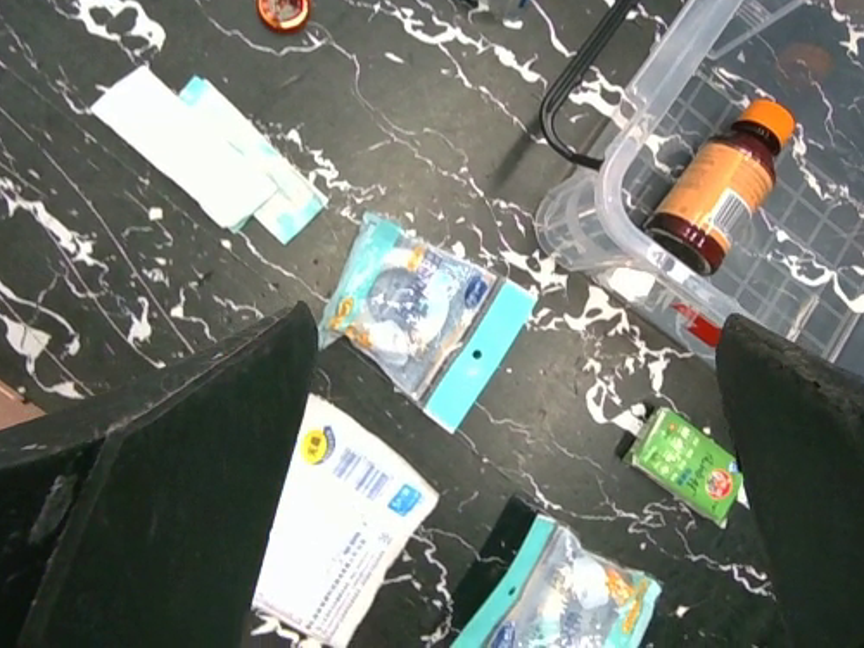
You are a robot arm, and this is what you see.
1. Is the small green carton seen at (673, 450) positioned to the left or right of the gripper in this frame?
For the small green carton, it's right.
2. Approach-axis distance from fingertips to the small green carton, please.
6.3 centimetres forward.
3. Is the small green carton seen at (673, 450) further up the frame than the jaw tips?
No.
